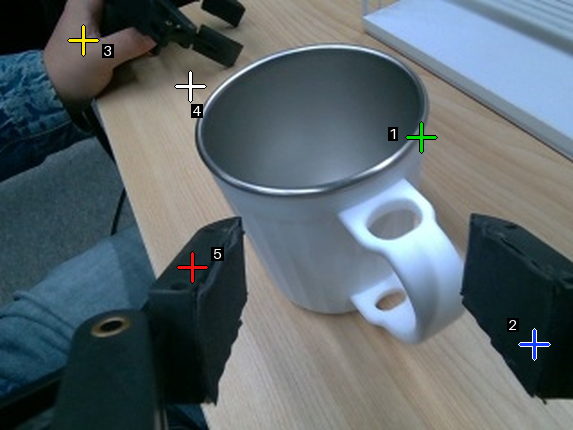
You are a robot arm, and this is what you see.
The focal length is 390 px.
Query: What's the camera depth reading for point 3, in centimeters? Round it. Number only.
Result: 35
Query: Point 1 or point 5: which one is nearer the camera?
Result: point 5
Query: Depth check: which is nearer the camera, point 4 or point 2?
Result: point 2
